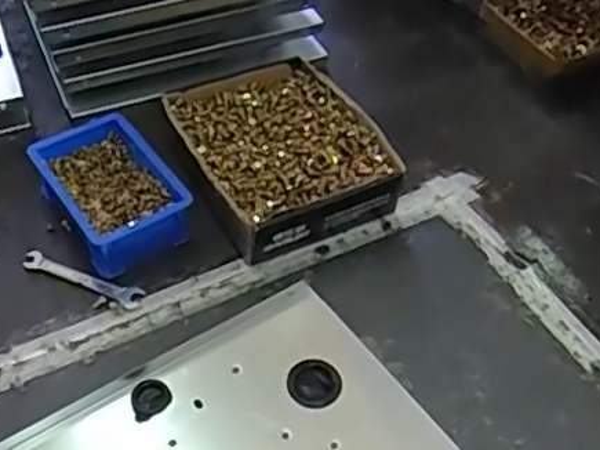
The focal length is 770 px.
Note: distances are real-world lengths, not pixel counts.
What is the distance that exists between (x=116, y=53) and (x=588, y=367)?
1.834 feet

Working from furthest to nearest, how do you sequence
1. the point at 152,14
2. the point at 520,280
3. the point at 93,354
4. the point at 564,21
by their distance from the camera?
the point at 564,21, the point at 152,14, the point at 520,280, the point at 93,354

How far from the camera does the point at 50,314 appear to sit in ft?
2.157

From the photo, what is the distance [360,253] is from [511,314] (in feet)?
0.480

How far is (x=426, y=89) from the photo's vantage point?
3.049ft

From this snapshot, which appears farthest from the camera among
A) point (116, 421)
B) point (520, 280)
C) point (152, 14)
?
point (152, 14)

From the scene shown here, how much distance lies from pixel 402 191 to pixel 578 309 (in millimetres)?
204

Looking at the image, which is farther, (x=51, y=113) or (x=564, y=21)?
(x=564, y=21)

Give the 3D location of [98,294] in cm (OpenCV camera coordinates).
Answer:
(-17.6, 6.1, 67.3)

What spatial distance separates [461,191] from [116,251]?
35.5 cm

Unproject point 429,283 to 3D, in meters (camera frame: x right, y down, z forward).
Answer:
(0.118, 0.053, 0.706)

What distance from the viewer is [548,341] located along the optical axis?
66.8 cm

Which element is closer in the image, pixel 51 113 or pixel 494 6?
pixel 51 113

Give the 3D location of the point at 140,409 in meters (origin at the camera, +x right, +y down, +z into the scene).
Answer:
(-0.121, 0.139, 0.583)

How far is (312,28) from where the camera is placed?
2.986 feet

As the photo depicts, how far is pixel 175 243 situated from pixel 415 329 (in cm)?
23.4

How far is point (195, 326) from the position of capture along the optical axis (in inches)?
25.97

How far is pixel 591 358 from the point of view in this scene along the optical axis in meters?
0.661

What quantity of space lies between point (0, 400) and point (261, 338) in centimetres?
21.1

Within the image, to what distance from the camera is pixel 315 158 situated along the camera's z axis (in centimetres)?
77.5

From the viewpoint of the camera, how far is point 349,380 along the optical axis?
2.006 ft

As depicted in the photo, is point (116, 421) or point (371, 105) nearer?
point (116, 421)

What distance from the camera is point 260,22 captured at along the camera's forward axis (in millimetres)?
885
